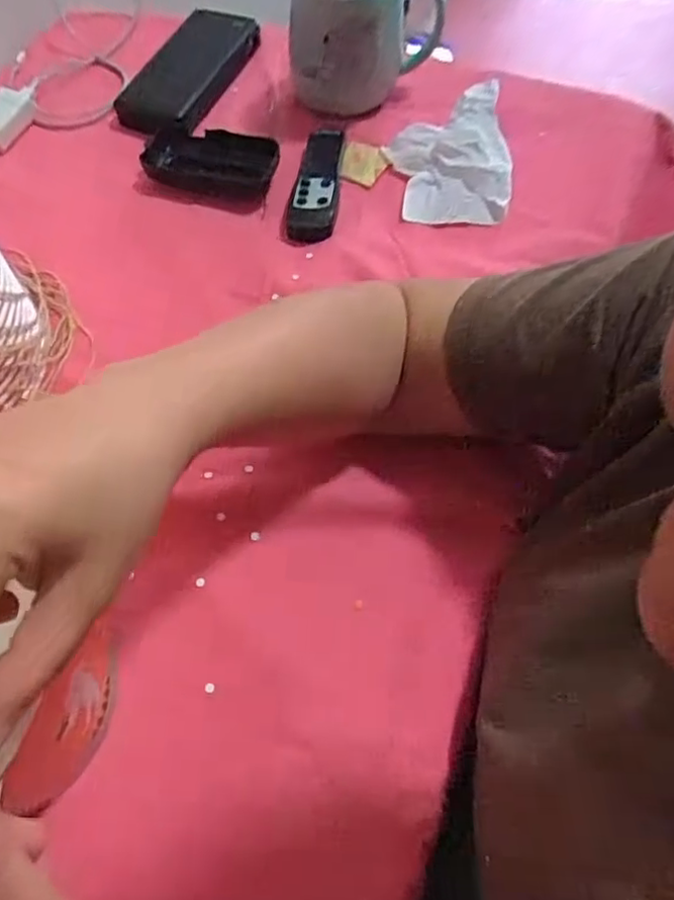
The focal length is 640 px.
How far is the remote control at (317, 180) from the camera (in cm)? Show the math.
Edge pixels: (332, 130), (303, 244)
True span parallel to the image plane ≈ 9.2 cm
Span in the image = √((332 - 303)² + (244 - 130)²) = 118 px
Distance from the camera = focal length × true span / span in the image = 640 × 9.2 / 118 = 49.9 cm
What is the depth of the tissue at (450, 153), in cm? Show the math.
Edge pixels: (482, 81), (481, 226)
True span parallel to the image plane ≈ 11.1 cm
Span in the image = √((482 - 481)² + (226 - 81)²) = 145 px
Distance from the camera = focal length × true span / span in the image = 640 × 11.1 / 145 = 49.0 cm
